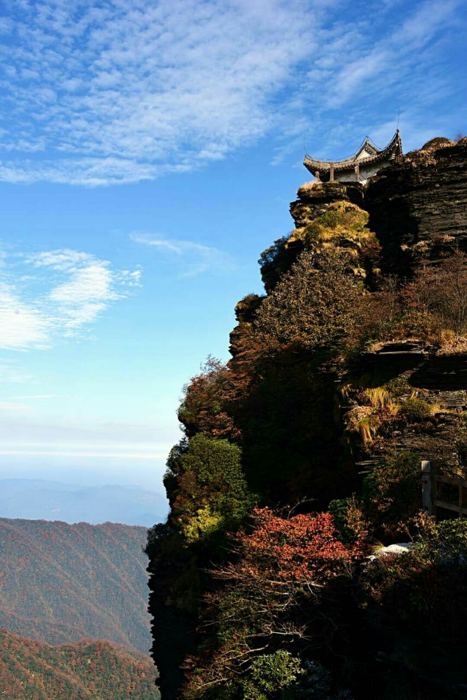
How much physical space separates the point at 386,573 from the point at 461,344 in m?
6.95

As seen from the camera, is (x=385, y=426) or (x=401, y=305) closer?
(x=385, y=426)

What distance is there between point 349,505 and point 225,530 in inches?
268

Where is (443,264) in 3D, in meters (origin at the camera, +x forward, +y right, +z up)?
(24.16, 8.73, 3.55)

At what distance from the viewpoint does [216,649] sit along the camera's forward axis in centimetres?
1578

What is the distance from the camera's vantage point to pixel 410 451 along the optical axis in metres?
14.0

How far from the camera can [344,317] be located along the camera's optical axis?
22.2 meters

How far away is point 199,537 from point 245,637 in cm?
668

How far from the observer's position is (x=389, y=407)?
49.6 ft

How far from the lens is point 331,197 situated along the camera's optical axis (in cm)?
3000

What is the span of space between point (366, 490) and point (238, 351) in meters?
14.9

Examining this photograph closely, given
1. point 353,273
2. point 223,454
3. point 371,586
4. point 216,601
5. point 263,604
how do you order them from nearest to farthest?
point 371,586 < point 263,604 < point 216,601 < point 223,454 < point 353,273

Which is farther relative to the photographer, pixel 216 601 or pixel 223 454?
pixel 223 454

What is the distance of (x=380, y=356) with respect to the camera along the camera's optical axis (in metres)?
15.7

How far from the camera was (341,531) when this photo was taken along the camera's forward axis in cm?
1373

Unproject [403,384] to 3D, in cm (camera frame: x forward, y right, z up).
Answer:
(1550, 452, -91)

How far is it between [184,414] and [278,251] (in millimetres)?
11935

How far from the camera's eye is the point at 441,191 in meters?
26.0

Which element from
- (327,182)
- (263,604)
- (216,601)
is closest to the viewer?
(263,604)

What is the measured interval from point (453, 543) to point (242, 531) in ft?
27.8

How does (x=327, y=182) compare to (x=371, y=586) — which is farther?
(x=327, y=182)

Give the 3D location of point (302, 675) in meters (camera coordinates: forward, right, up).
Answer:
(12.15, 1.44, -6.80)

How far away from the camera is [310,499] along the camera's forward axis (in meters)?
16.2
